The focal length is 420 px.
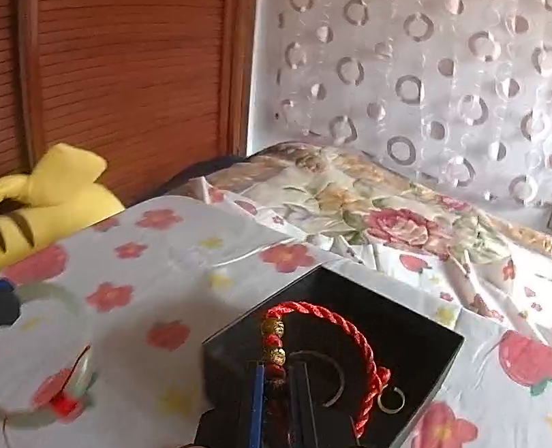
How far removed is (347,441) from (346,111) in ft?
7.17

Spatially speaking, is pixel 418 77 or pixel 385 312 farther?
pixel 418 77

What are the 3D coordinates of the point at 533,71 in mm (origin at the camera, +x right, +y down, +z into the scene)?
(1167, -737, 1566)

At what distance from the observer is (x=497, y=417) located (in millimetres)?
263

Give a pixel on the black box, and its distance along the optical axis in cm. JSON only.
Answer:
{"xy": [422, 351], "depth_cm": 27.6}

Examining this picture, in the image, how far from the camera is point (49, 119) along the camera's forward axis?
0.82m

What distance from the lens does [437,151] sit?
1964mm

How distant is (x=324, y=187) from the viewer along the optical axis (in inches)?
49.24

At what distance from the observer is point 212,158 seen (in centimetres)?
140.9

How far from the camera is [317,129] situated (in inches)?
88.98

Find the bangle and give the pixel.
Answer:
[33, 358]

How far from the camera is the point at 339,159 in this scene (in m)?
1.43

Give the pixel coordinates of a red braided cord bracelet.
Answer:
[347, 338]

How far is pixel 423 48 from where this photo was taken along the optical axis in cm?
180.9

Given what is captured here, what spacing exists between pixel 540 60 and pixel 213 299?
1.90 meters

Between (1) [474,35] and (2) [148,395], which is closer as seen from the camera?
(2) [148,395]

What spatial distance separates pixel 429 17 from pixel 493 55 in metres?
0.34

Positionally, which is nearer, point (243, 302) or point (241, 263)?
point (243, 302)

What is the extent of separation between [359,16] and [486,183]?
104.0 centimetres

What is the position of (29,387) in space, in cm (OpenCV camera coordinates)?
(-18.8, 11.8, 26.0)

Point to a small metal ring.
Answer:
(392, 400)
